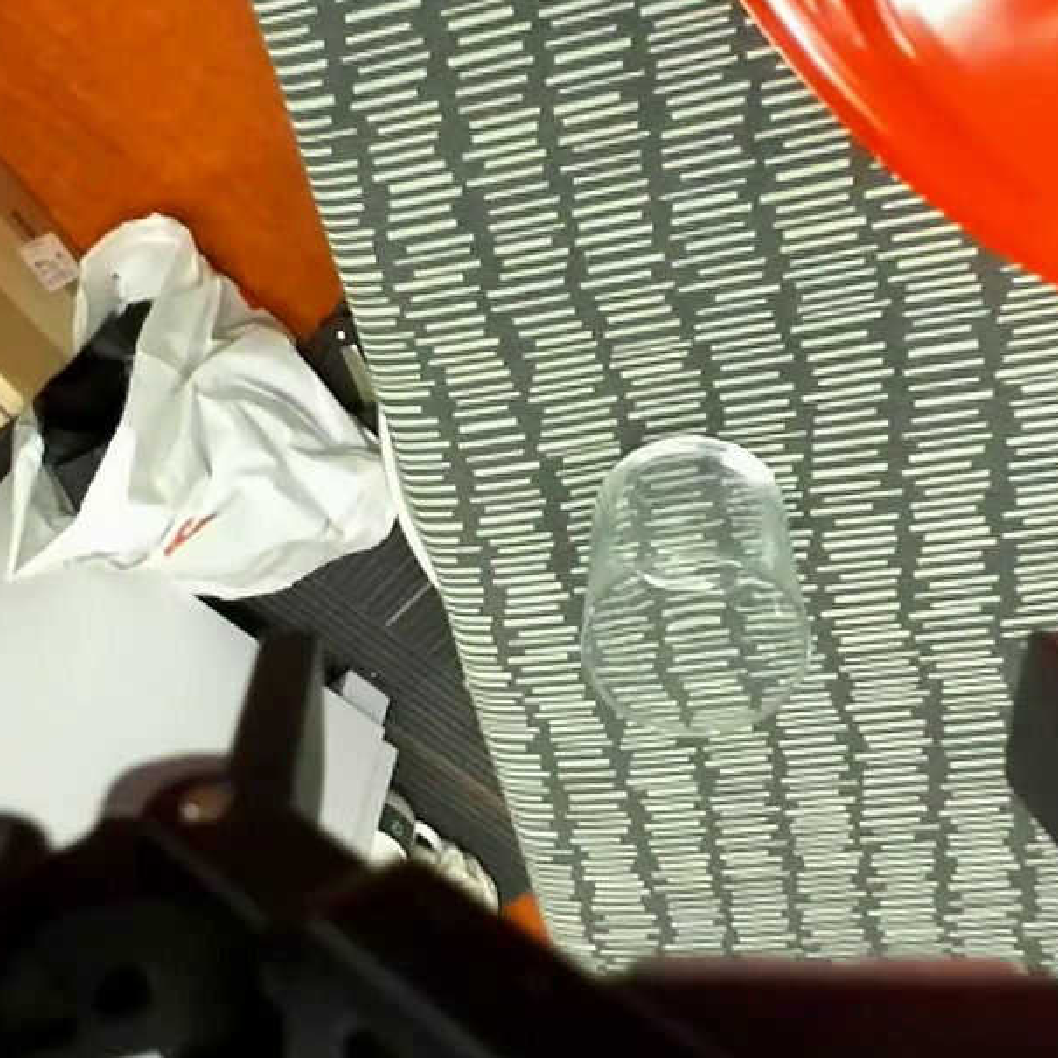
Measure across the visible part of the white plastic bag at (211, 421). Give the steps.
Physical span ~ 27.6 cm
Edge pixels: (194, 592), (226, 281)
Span in the image = sqrt((226 - 194)**2 + (592 - 281)**2) = 313 px
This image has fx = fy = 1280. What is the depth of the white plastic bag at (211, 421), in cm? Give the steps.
Depth = focal length * physical span / span in the image = 1280 * 27.6 / 313 = 112.9 cm
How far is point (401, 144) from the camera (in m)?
0.459
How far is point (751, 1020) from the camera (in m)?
0.091
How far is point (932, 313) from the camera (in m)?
0.467
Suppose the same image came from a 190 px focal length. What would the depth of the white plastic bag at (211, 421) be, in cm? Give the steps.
Depth = focal length * physical span / span in the image = 190 * 27.6 / 313 = 16.8 cm
